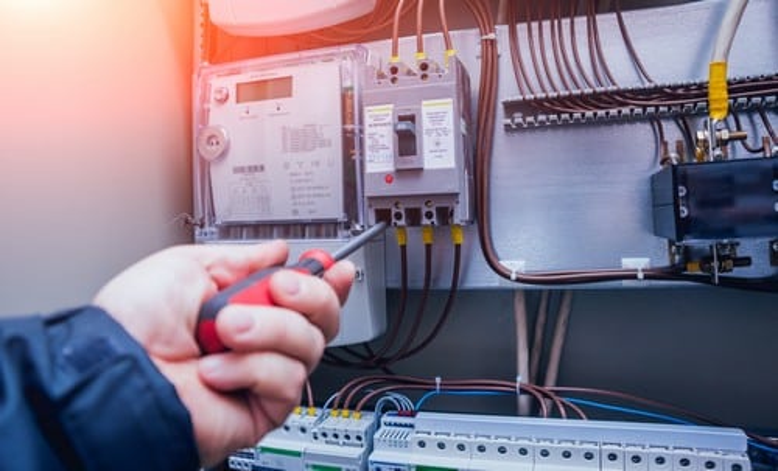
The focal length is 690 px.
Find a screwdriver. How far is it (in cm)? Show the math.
Position in the image: (260, 286)
Edge pixels: (195, 331), (385, 223)
Size in pixels = √((385 − 195)² + (331 − 223)²) = 219 px
True size ≈ 17.0 cm
Depth = focal length × true size ÷ size in pixels = 690 × 17.0 ÷ 219 = 53.6 cm
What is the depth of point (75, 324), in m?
0.51
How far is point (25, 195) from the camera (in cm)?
78.6
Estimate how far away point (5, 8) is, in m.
0.77
